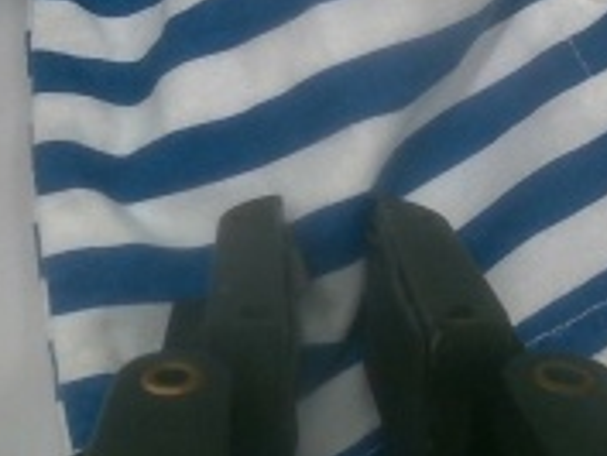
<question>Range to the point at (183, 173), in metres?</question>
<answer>It's about 0.10 m away.</answer>
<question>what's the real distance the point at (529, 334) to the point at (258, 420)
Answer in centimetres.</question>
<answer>Looks like 4 cm.</answer>
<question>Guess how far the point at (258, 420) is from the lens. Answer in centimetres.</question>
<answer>The depth is 7 cm.</answer>
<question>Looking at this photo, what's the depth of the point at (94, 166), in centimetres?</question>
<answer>10 cm from the camera.</answer>
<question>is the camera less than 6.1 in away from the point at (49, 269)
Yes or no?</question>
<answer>yes</answer>
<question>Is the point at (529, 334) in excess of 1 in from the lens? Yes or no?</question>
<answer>yes</answer>
